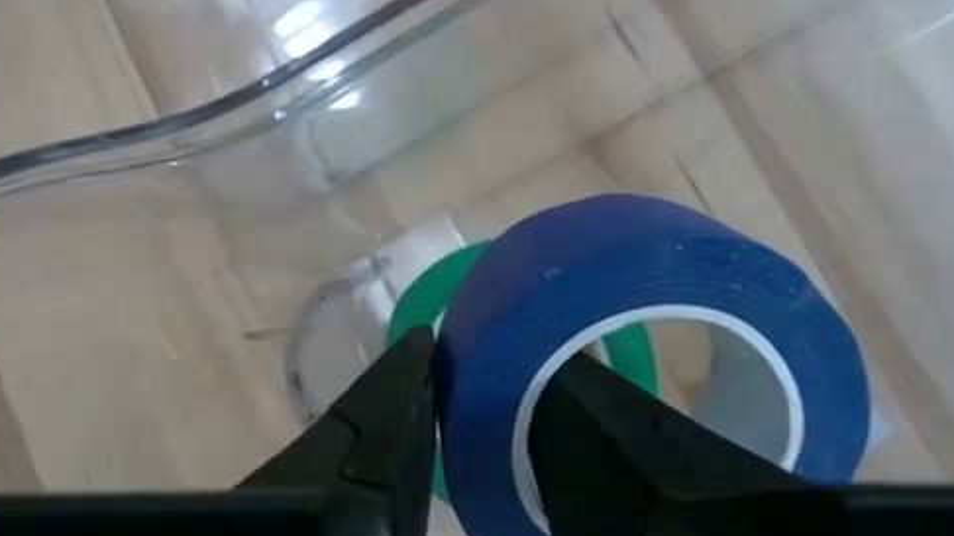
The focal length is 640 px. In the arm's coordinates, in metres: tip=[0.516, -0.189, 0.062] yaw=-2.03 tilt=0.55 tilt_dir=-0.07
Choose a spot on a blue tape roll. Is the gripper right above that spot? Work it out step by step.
Blue tape roll: pixel (670, 289)
Where the gripper would land: (485, 351)
Offset right in the image ≈ 0.028 m
Offset up in the image ≈ 0.009 m
Image right, in the arm's axes = (cos(yaw), sin(yaw)) = (cos(-2.03), sin(-2.03)) = (-0.443, -0.896)
Image up, in the arm's axes = (-sin(yaw), cos(yaw)) = (0.896, -0.443)
Move = offset right × image right + offset up × image up = 0.028 × (-0.443, -0.896) + 0.009 × (0.896, -0.443) = (-0.004, -0.029) m
Goal = tip + move = (0.516, -0.189) + (-0.004, -0.029) = (0.512, -0.218) m
Length of the move = √((-0.004)² + (-0.029)²) = 0.029 m
Lined up (within 0.02 m)? 0.029 ≥ 0.02, so no
